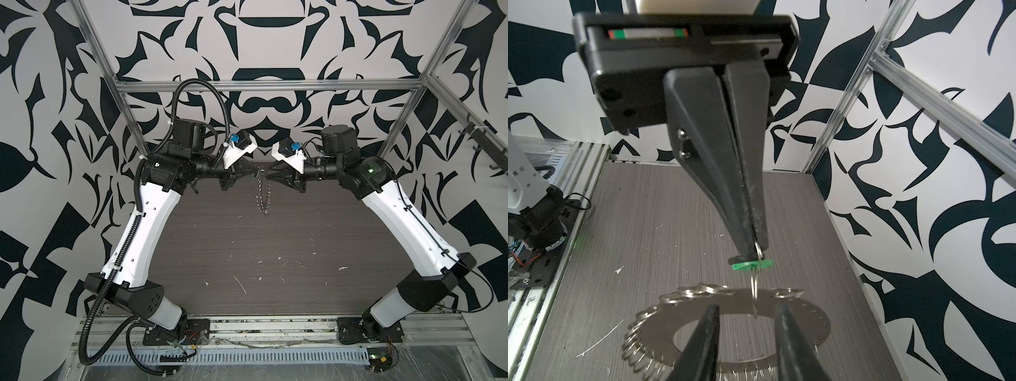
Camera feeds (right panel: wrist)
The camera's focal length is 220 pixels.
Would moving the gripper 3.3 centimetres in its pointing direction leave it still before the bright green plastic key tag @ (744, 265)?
No.

